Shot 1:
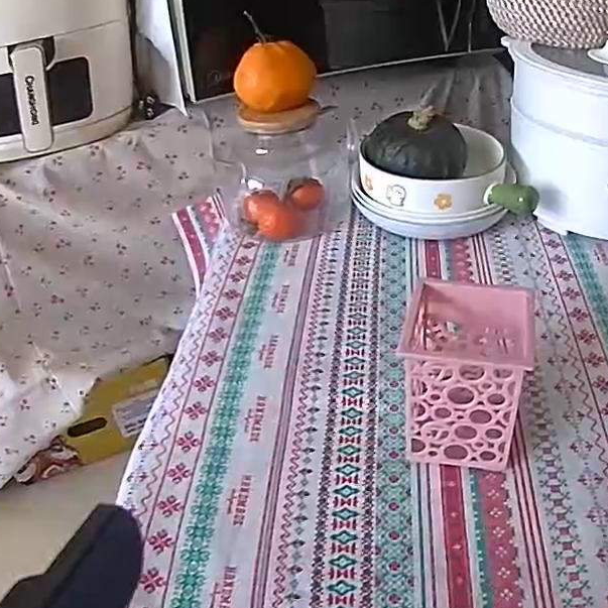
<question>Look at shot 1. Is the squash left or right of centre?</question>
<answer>Right</answer>
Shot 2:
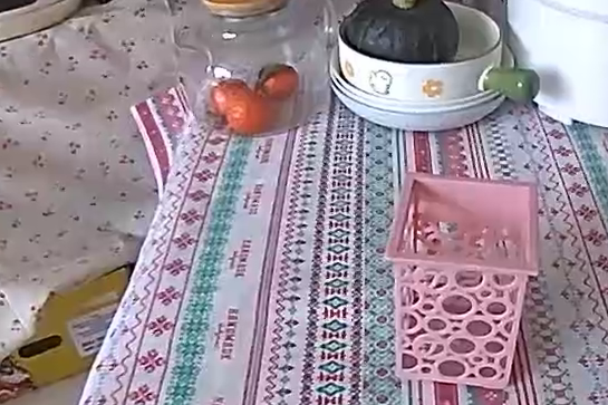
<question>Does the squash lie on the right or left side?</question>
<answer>Right</answer>
